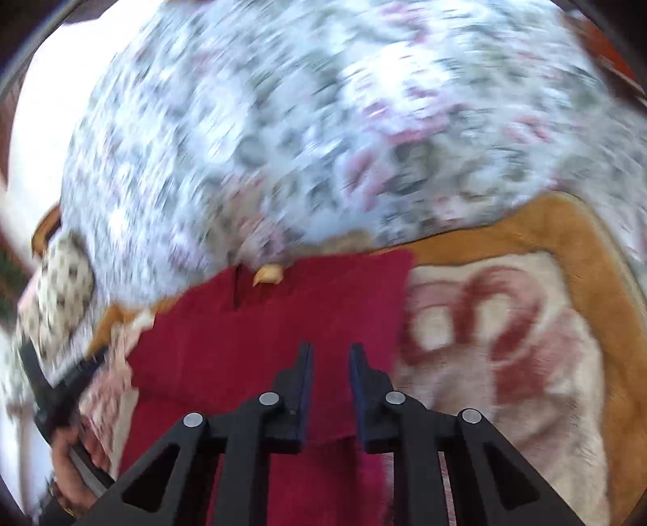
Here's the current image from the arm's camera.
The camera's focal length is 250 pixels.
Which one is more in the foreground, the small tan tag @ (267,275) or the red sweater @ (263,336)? The red sweater
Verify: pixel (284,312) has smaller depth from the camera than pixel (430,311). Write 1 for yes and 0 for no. 0
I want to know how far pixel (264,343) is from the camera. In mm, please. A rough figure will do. 225 mm
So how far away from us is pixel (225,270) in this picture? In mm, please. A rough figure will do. 355 mm
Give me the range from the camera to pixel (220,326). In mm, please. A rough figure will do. 272 mm
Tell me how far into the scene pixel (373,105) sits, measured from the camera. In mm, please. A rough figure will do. 204 mm
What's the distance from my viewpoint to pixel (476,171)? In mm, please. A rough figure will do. 199 mm
